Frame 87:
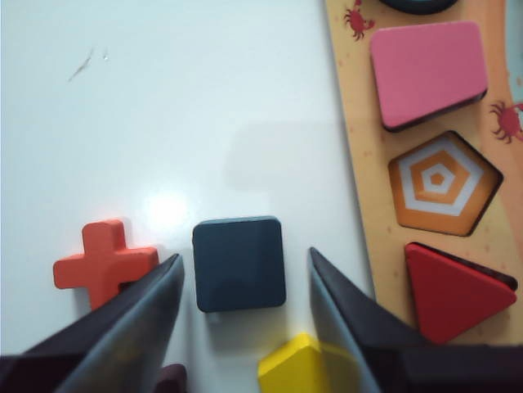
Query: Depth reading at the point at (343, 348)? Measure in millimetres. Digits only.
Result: 94
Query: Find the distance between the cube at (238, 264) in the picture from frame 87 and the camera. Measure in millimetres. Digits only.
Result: 134
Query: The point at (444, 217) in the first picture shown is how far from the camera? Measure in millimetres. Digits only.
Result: 133
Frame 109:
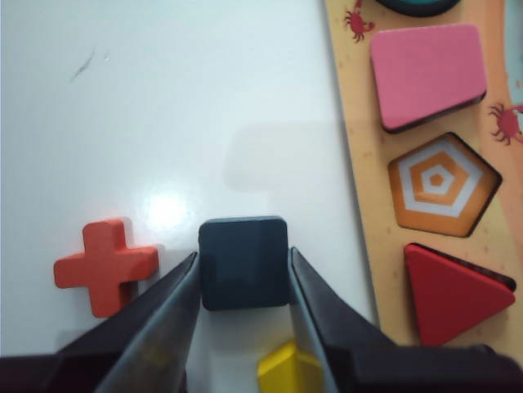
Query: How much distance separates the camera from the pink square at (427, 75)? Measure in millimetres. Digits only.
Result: 124
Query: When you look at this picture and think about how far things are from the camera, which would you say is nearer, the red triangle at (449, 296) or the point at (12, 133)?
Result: red triangle at (449, 296)
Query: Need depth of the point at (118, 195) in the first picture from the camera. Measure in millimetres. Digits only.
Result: 146
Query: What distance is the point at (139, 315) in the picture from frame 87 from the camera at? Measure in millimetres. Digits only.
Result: 102
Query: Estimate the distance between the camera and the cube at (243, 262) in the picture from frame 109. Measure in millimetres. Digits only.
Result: 134
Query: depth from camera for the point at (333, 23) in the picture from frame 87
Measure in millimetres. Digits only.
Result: 137
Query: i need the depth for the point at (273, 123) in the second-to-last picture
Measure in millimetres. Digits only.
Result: 143
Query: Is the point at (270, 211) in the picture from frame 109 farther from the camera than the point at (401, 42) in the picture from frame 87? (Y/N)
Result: Y
